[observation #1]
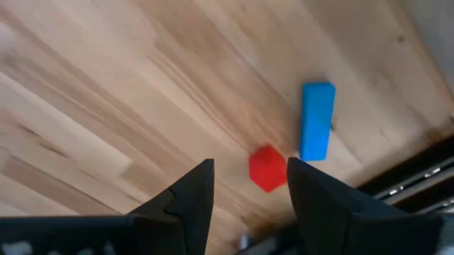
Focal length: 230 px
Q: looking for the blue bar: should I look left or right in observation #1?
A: Right.
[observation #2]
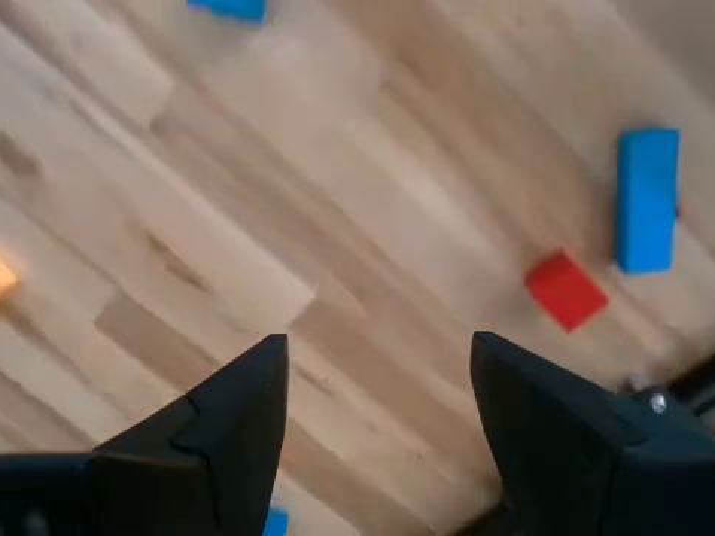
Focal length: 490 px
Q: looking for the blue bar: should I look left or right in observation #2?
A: Right.
